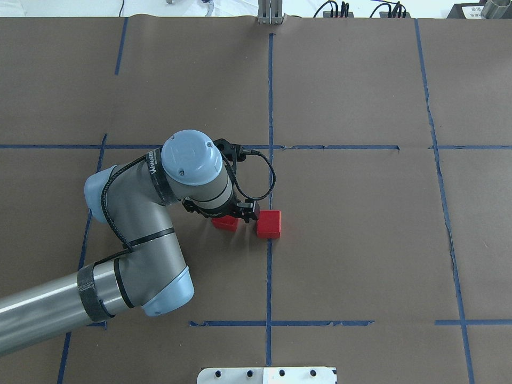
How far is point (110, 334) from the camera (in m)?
0.744
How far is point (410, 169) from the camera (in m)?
0.883
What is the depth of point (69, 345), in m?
0.737
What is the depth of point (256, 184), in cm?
86.5
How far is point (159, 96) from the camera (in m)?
0.944
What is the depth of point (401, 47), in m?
1.008
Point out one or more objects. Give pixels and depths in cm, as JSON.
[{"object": "metal cup", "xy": [493, 9], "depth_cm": 107.5}, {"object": "aluminium profile post", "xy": [270, 12], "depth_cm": 99.2}]
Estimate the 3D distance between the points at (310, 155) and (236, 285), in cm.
34.5
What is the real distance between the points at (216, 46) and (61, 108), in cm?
42.4
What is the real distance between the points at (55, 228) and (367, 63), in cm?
85.7
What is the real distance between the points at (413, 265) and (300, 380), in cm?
33.0
